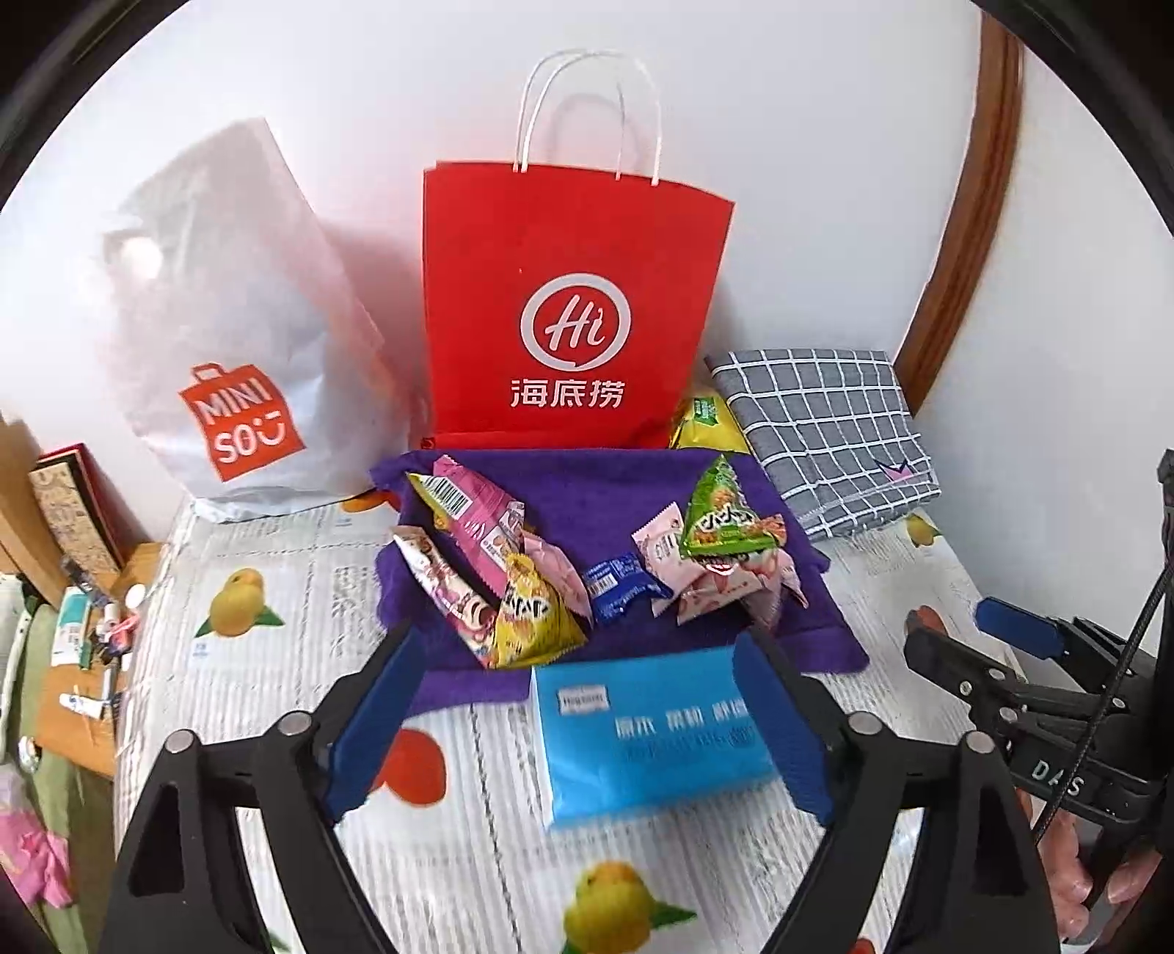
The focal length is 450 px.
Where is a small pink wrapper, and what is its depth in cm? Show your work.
Location: (572, 594)
Opposite edges: (529, 532), (592, 619)
Apparent span = √((592 - 529)² + (619 - 532)²) = 107 px
Actual span ≈ 7.4 cm
Depth = focal length · actual span / apparent span = 450 · 7.4 / 107 = 31.1 cm
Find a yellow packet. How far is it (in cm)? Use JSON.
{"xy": [706, 422], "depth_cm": 44.6}
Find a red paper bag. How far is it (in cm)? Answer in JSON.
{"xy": [569, 286], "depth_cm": 29.7}
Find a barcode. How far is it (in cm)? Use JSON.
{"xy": [454, 501], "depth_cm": 29.5}
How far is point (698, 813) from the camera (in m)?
0.23
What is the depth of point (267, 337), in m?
0.23
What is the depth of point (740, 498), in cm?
33.1
